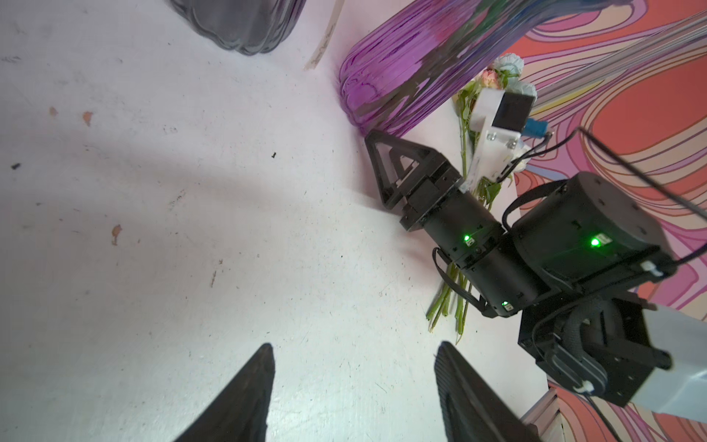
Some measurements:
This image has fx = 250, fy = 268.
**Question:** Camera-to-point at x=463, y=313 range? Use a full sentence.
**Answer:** The camera sees the point at x=463, y=313 at a depth of 36.4 cm.

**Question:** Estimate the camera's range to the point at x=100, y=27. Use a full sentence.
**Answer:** Looking through the camera, the point at x=100, y=27 is about 15.1 cm away.

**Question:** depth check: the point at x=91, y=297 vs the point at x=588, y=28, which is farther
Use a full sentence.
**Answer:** Of the point at x=91, y=297 and the point at x=588, y=28, the one sitting further away is the point at x=588, y=28.

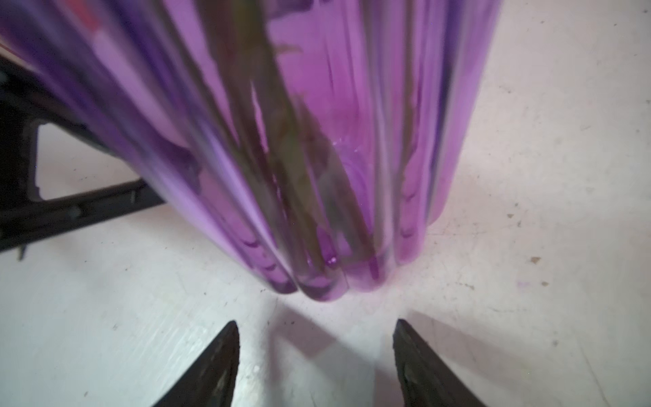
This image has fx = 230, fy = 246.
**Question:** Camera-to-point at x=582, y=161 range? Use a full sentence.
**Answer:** The camera sees the point at x=582, y=161 at a depth of 11.3 cm.

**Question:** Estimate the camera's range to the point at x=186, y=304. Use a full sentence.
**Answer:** Looking through the camera, the point at x=186, y=304 is about 12.7 cm away.

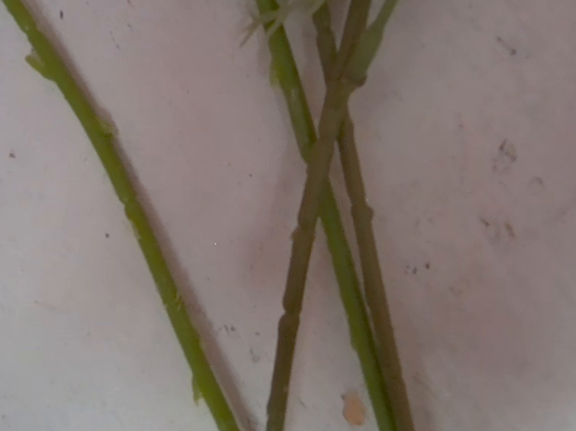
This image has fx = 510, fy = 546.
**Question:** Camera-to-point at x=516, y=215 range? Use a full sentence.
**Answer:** The camera sees the point at x=516, y=215 at a depth of 11.1 cm.

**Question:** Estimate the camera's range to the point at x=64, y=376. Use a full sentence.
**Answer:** Looking through the camera, the point at x=64, y=376 is about 15.0 cm away.

